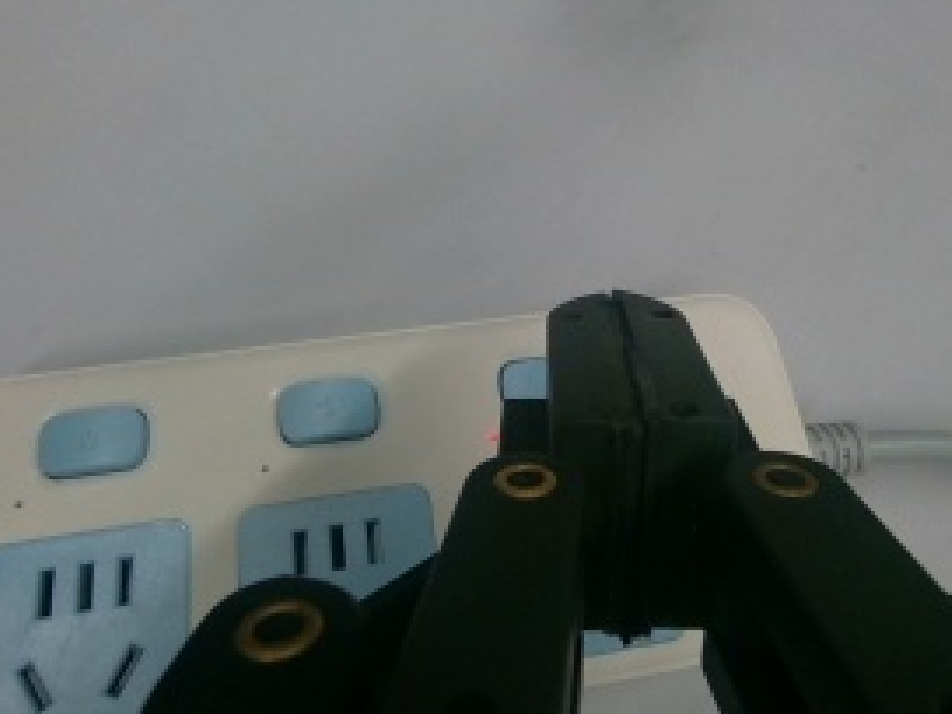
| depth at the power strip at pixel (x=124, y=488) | 13.5 cm |
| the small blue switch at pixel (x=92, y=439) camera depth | 13.7 cm |
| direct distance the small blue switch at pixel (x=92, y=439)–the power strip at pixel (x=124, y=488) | 1.1 cm |
